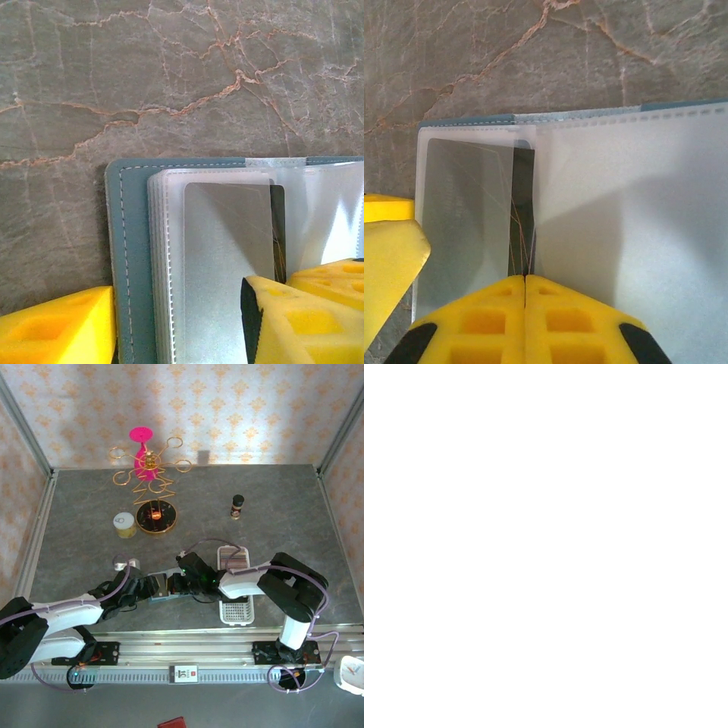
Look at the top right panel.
From this vantage point, how far off is the dark strip at column 523, row 204?

10 cm

how do i move the hand so it points straight at the dark strip at column 523, row 204, left/right and up/down

left 0 cm, up 2 cm

